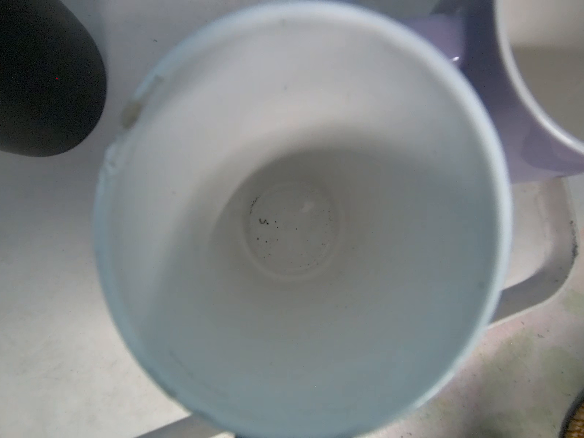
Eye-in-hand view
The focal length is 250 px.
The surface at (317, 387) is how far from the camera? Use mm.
61
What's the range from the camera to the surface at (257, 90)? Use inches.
2.2
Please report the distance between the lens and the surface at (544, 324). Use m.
0.171
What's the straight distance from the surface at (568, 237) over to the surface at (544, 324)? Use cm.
5.9
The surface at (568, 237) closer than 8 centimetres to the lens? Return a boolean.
False
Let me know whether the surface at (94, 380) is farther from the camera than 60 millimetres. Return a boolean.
True
